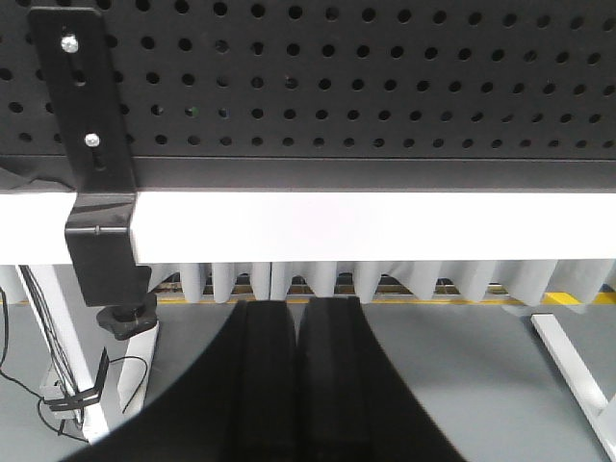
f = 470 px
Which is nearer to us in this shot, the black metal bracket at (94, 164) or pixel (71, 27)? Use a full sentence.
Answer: Between the black metal bracket at (94, 164) and pixel (71, 27), the one more in the foreground is pixel (71, 27).
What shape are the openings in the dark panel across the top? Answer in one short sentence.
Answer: The openings are round.
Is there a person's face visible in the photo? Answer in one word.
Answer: No
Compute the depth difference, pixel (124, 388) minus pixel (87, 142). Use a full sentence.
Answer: From the viewpoint, pixel (124, 388) is farther than pixel (87, 142) by approximately 81.7 centimetres.
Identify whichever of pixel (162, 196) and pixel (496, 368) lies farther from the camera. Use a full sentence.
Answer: Between pixel (162, 196) and pixel (496, 368), the one lying at greater depth is pixel (496, 368).
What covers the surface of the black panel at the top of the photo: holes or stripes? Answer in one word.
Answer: Holes
